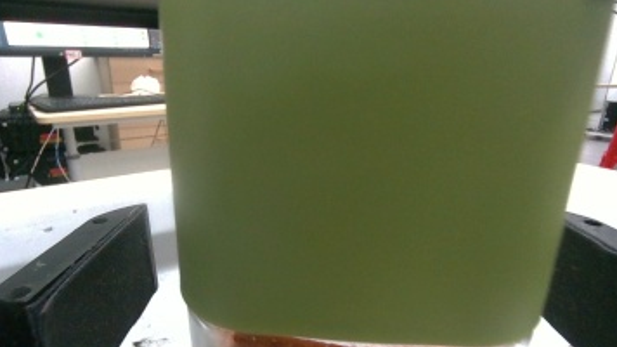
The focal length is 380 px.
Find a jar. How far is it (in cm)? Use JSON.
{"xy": [382, 157], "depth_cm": 4.4}
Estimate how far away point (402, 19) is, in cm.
4.0
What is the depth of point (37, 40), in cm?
119.8
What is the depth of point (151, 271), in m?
0.09
